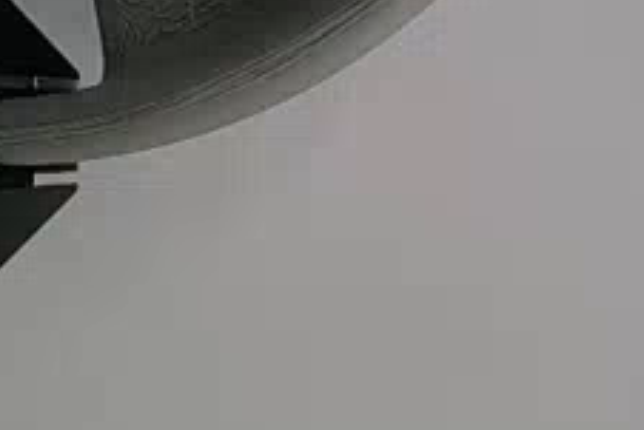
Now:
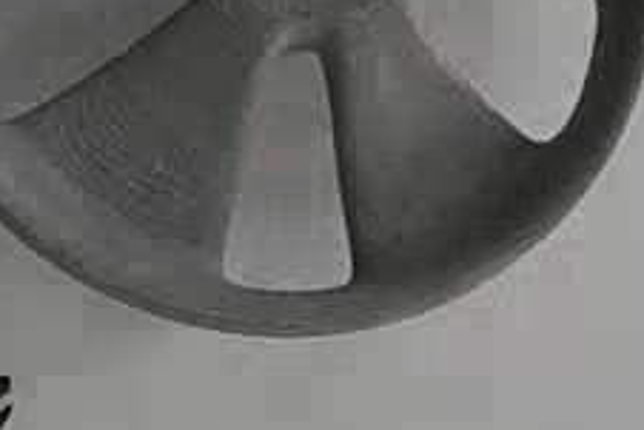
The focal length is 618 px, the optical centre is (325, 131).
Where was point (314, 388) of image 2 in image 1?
[118, 253]
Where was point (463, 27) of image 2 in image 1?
out of view
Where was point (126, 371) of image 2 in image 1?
out of view
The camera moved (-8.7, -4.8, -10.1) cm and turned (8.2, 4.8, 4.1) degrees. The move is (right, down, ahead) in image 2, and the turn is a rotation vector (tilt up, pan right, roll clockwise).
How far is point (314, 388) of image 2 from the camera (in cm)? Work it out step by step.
Same point in image 1: (118, 253)
Lens distortion: small
Corrected for the turn = (118, 253) rotated by (-8.2, -4.8, -4.1) degrees = (62, 372)
Disparity in x = 62 - 314 = -252 px
Pixels from centre = 62 - 325 = -263 px
Depth = (focal length * move right - pixels from centre * move ahead) / disparity = (618 * (-8.7) - (-263) * (-10.1)) / (-252) = (-5376.6 - 2656.3) / (-252) = -8032.9 / (-252) = 31.9 cm
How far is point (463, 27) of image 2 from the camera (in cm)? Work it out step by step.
Same point in image 1: out of view, so can't triangulate
Depth by eye ~ 33.5 cm
